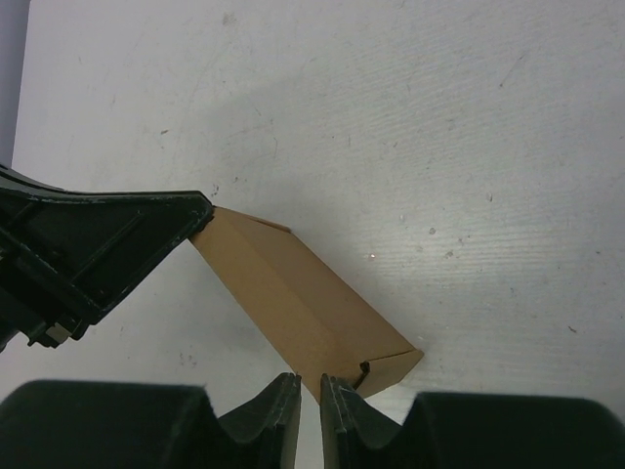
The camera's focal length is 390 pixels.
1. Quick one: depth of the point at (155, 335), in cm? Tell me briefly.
Relative to the camera, the point at (155, 335) sits at a depth of 36 cm.
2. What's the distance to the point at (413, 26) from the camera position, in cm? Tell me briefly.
Looking through the camera, the point at (413, 26) is about 26 cm away.
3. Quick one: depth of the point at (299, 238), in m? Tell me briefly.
The point at (299, 238) is at a depth of 0.28 m.
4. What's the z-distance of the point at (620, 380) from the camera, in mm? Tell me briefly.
Seen from the camera, the point at (620, 380) lies at a depth of 175 mm.
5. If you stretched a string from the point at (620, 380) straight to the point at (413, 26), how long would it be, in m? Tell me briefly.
The straight-line distance between the point at (620, 380) and the point at (413, 26) is 0.23 m.
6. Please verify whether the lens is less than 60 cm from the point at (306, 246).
yes
